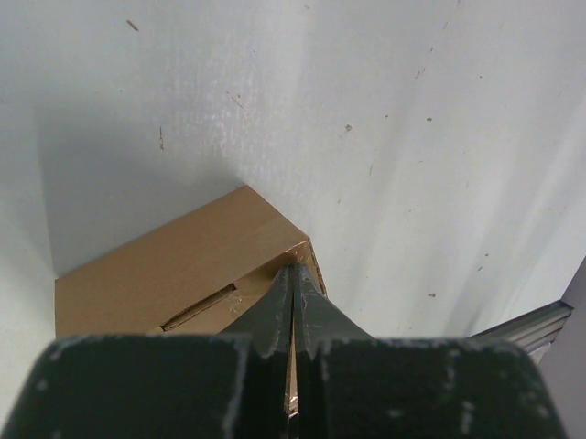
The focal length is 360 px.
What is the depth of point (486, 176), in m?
0.306
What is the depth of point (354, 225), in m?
0.249
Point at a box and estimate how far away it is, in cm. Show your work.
Position in the image: (186, 278)
Endpoints: (56, 323), (302, 233)
Apparent size = √((302 − 56)² + (323 − 233)²) = 262 px
Real size ≈ 10.2 cm
Depth = focal length × real size / apparent size = 360 × 10.2 / 262 = 14.0 cm
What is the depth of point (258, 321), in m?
0.088
